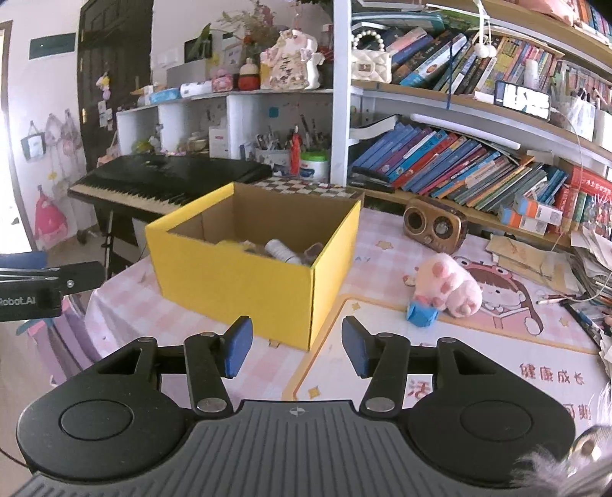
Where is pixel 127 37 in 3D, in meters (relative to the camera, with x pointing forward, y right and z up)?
(1.170, -1.053, 1.369)

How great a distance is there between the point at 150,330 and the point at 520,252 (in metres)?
0.748

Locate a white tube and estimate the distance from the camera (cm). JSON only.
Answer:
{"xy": [281, 250], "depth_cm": 45.8}

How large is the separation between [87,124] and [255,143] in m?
1.868

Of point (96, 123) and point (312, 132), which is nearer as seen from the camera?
point (312, 132)

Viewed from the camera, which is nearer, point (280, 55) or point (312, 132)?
point (280, 55)

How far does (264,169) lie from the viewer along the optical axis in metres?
0.831

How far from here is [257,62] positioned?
0.760m

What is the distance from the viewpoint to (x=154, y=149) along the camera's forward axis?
1166 millimetres

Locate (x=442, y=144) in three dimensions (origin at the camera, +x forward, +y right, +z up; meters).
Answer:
(0.638, 0.387, 0.287)

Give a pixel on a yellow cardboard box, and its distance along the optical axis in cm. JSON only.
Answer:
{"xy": [233, 287], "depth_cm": 31.6}

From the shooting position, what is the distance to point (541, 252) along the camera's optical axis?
20.30 inches

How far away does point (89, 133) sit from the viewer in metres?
1.751

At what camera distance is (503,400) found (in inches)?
1.84

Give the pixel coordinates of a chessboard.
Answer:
(306,188)

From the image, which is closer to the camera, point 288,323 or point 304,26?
point 288,323

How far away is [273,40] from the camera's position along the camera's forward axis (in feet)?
2.443

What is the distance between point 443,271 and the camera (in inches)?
13.71

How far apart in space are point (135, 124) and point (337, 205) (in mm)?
1356

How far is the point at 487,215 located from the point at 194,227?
70.6 cm

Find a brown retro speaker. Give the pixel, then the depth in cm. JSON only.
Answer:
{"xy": [434, 226], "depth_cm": 51.7}

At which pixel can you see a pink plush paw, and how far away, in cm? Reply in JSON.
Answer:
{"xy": [450, 285], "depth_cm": 34.4}
